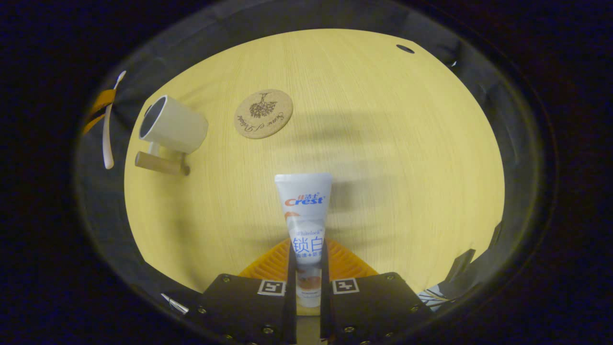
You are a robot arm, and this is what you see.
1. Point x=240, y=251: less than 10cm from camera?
No.
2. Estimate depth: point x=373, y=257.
15.5cm, roughly.
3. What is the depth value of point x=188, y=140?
It's roughly 17.1cm from the lens.
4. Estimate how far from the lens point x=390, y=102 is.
Roughly 17.8cm from the viewpoint.
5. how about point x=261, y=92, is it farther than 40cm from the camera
No.
